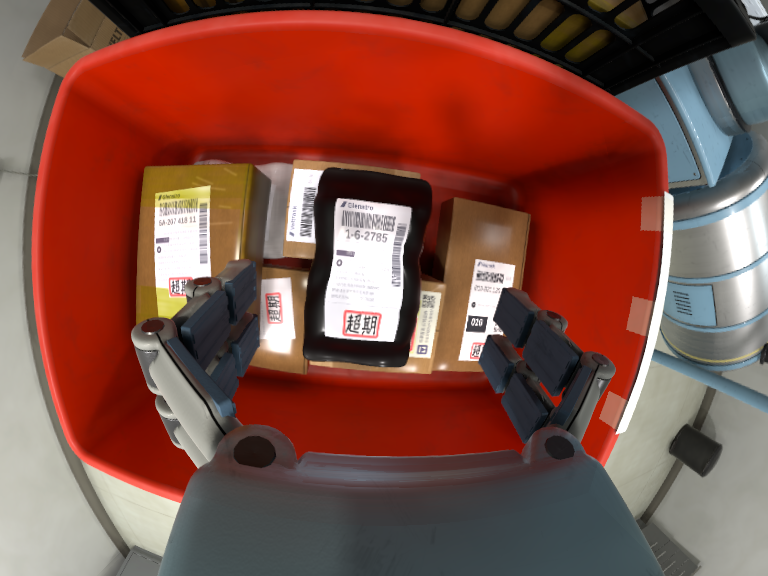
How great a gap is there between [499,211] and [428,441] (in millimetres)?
286

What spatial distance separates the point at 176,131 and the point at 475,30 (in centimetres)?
34.6

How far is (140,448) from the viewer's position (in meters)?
0.203

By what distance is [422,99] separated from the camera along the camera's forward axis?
0.225 m

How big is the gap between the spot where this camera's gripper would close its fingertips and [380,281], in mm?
132

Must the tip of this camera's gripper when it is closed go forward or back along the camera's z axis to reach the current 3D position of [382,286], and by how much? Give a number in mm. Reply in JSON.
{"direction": "forward", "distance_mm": 131}

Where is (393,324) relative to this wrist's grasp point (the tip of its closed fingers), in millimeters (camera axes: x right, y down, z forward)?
(12, 20, 137)

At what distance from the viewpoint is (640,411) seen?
1059 millimetres

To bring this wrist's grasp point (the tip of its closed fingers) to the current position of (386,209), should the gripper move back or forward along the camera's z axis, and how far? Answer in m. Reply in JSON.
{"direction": "forward", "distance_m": 0.122}

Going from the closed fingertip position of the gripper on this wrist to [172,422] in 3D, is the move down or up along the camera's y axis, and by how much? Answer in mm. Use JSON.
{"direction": "down", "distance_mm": 30}

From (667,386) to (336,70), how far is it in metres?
1.941

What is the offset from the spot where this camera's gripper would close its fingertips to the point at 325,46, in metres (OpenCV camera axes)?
(-0.038, -0.181, 0.012)

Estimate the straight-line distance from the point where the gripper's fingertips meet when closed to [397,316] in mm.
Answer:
138

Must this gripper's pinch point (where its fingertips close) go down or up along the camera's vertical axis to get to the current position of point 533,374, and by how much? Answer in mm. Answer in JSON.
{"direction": "down", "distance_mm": 25}

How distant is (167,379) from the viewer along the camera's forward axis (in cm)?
6.0

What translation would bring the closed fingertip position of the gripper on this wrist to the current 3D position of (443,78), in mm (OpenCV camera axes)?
(48, -174, 41)

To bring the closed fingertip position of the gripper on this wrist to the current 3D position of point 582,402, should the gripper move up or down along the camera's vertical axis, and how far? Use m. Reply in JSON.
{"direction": "down", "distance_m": 0.017}

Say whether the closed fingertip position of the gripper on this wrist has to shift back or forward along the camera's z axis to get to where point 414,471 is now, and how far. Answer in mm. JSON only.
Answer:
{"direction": "back", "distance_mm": 99}

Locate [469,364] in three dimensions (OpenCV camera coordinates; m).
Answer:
(0.111, 0.099, 0.375)

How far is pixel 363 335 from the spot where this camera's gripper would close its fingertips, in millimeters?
140
